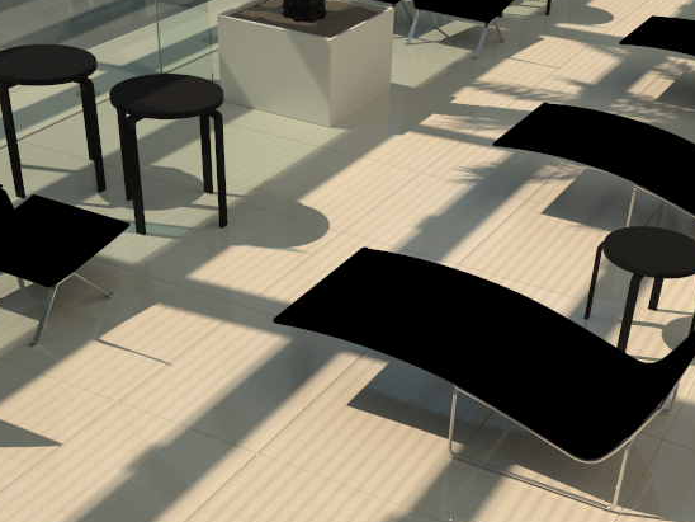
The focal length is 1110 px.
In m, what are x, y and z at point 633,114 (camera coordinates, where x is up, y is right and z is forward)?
(1.15, 2.32, 9.38)

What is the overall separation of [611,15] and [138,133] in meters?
5.50

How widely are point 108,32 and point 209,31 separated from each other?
797mm

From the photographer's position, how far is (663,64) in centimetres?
1057

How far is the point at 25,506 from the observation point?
479 cm

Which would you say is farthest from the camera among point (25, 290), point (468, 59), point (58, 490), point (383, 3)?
point (383, 3)

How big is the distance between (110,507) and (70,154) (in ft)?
13.1

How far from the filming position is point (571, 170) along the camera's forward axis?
8.32 m

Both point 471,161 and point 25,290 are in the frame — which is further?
point 471,161

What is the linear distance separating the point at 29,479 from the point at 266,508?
1092 millimetres

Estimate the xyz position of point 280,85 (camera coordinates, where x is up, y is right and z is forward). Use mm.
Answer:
(1285, -501, 8964)

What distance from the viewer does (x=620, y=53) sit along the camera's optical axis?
35.3 feet

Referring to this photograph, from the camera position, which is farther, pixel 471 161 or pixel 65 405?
pixel 471 161

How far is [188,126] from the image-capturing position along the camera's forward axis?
8.81 m

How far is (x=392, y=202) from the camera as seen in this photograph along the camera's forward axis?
25.4ft

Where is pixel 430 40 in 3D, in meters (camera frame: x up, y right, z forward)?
(1.98, 0.78, 10.92)

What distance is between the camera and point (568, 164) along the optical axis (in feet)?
27.6

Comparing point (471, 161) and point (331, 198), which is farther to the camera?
point (471, 161)

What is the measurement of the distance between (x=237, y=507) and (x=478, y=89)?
576cm

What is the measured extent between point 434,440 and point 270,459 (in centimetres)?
80

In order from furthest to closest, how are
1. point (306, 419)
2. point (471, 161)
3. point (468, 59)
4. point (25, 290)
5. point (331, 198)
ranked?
point (468, 59) > point (471, 161) > point (331, 198) > point (25, 290) > point (306, 419)

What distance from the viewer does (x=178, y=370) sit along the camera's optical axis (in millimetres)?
5804

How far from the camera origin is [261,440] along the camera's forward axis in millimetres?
5275
